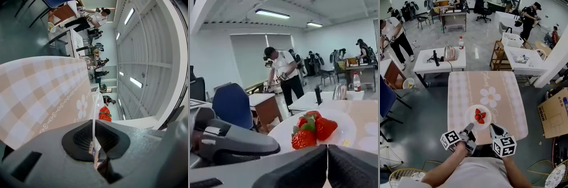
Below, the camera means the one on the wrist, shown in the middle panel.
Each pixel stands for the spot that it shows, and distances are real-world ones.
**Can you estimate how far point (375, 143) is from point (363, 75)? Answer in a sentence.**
The straight-line distance between point (363, 75) and point (375, 143) is 10.1 ft.

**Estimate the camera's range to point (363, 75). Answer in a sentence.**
Point (363, 75) has a depth from the camera of 8.8 ft.

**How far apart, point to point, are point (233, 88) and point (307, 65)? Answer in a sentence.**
Point (233, 88) and point (307, 65) are 12.6 ft apart.

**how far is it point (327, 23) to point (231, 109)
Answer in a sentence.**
The distance separating point (327, 23) and point (231, 109) is roughly 15.6 ft.

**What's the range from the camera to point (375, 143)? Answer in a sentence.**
In camera coordinates, point (375, 143) has a depth of 0.9 ft.

